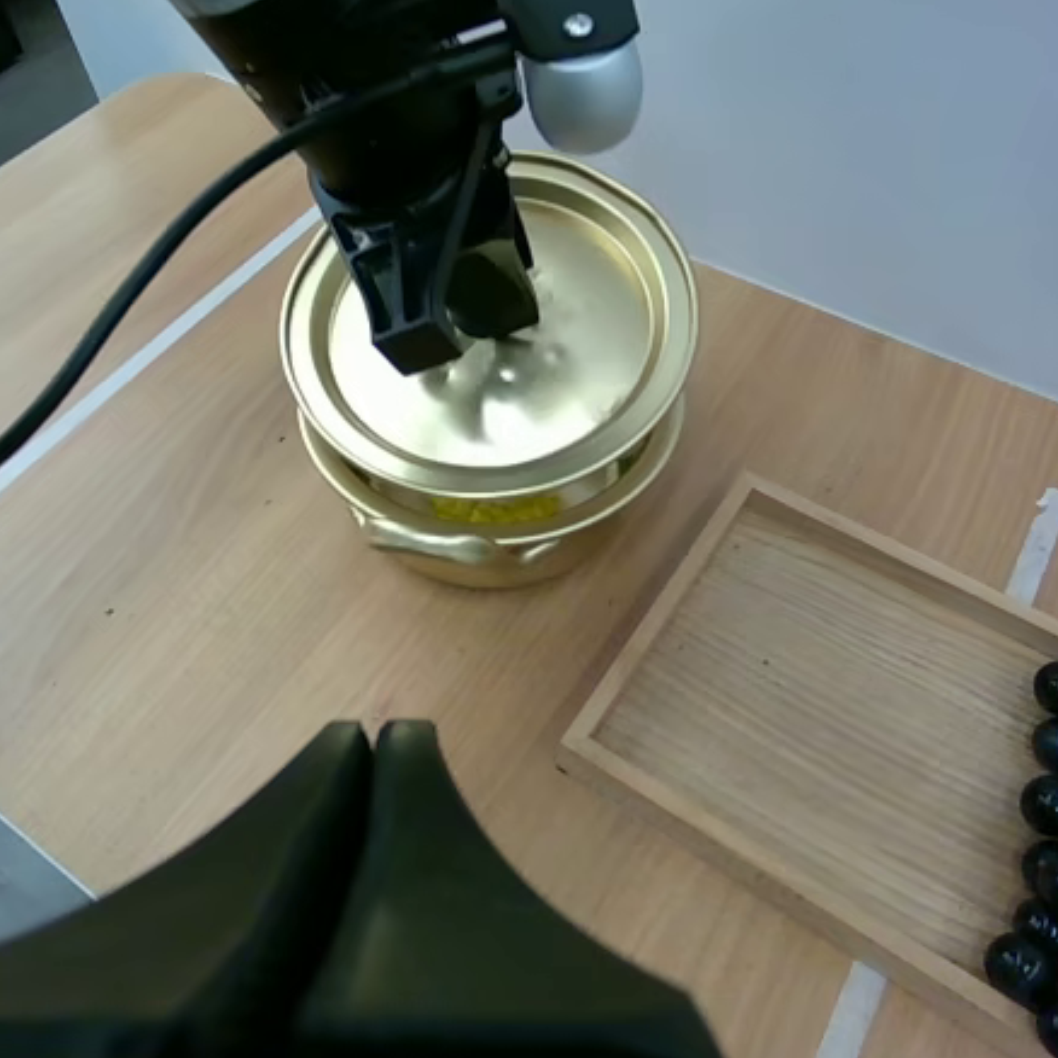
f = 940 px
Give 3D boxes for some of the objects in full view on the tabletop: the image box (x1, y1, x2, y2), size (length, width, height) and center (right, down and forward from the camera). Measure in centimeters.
1. gold metal pot: [300, 401, 684, 587], [14.4, 5.8, 8.5], [-1.2, 0.9, 38.6] cm

